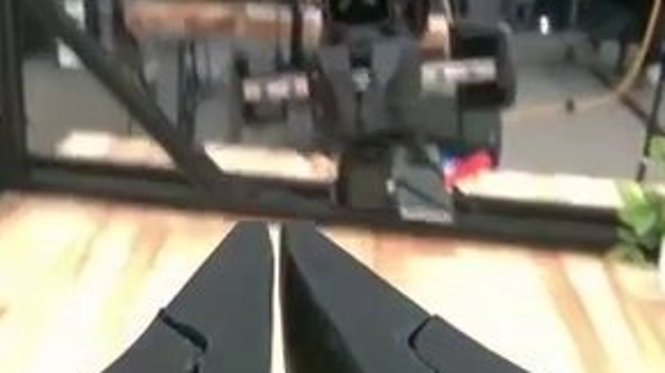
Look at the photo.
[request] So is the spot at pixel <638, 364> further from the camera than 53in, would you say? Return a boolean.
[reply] False
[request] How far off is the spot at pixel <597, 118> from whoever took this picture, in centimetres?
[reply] Roughly 357.0cm.
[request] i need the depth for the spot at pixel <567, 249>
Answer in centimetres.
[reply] The depth is 73.7cm.
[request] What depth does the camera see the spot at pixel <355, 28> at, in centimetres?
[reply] Approximately 51.2cm.
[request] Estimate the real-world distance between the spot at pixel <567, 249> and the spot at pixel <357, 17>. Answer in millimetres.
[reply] roughly 343mm
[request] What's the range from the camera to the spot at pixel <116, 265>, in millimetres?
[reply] About 632mm from the camera.
